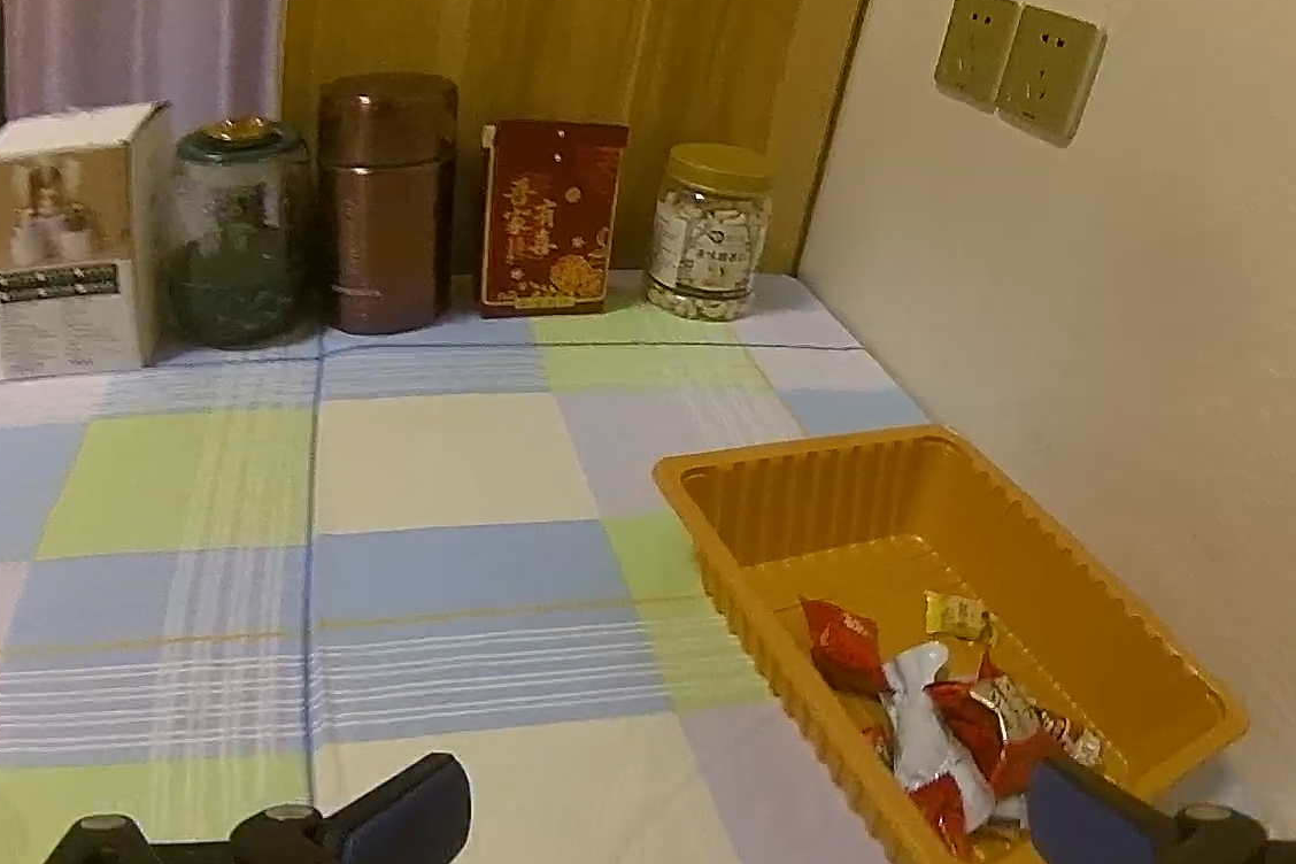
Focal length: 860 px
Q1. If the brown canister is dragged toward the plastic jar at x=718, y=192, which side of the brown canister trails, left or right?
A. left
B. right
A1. A.

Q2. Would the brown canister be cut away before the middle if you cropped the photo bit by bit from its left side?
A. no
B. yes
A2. B.

